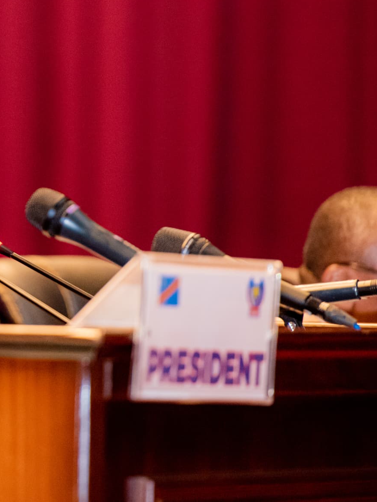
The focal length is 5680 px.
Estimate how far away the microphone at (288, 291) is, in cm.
484.5
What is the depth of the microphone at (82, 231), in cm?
479.2
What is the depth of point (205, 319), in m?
4.68
